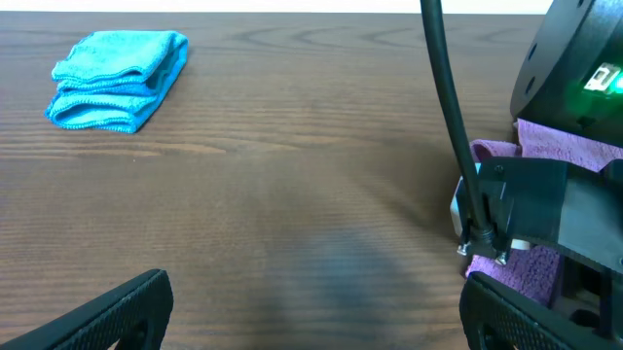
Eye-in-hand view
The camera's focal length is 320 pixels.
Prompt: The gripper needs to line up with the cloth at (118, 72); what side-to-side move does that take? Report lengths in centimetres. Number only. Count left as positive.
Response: +19.3

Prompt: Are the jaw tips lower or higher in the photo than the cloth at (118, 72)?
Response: lower

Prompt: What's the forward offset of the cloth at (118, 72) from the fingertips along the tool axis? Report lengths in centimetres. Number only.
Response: 24.9

